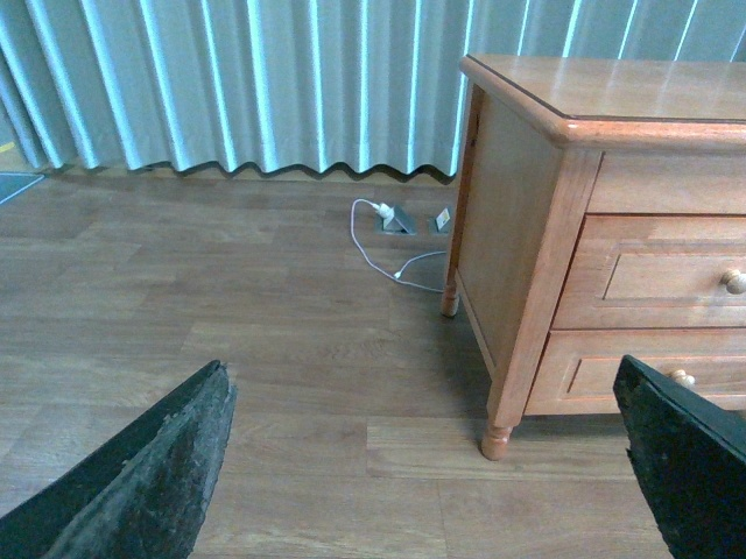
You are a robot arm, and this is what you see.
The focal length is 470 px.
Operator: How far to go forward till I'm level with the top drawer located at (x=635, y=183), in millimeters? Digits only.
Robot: 345
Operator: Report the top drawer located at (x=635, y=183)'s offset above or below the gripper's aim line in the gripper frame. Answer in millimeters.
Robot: 63 down
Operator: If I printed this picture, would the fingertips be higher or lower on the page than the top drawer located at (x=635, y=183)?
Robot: lower
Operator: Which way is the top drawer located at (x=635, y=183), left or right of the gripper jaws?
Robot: right
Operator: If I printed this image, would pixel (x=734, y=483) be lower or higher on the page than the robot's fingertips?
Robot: lower
